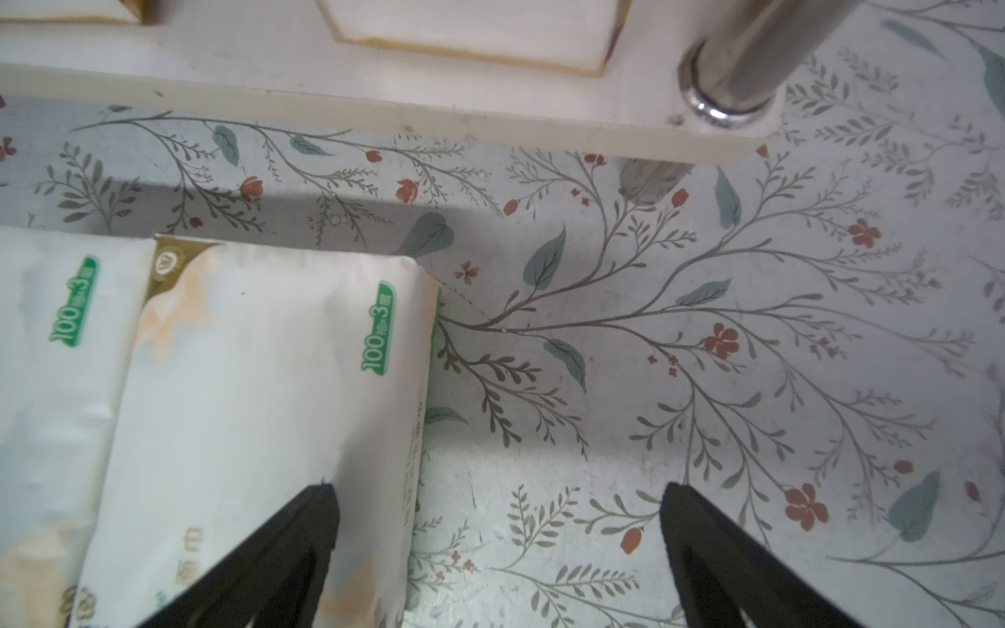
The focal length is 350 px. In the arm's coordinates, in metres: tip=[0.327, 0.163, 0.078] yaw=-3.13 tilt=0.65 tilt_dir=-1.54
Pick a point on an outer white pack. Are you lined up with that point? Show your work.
Outer white pack: pixel (81, 262)
Where the gripper would land if lowered straight down: (501, 455)
Offset right in the image ≈ -0.140 m
Offset up in the image ≈ 0.067 m
Image right, in the arm's axes = (cos(yaw), sin(yaw)) = (cos(-3.13), sin(-3.13)) = (-1.000, -0.012)
Image up, in the arm's axes = (-sin(yaw), cos(yaw)) = (0.012, -1.000)
Move = offset right × image right + offset up × image up = -0.140 × (-1.000, -0.012) + 0.067 × (0.012, -1.000) = (0.141, -0.065) m
New position = tip + move = (0.327, 0.163) + (0.141, -0.065) = (0.468, 0.098) m
Length of the move = √(0.141² + (-0.065)²) = 0.155 m
Lined up (within 0.02 m)? 0.155 ≥ 0.02, so no
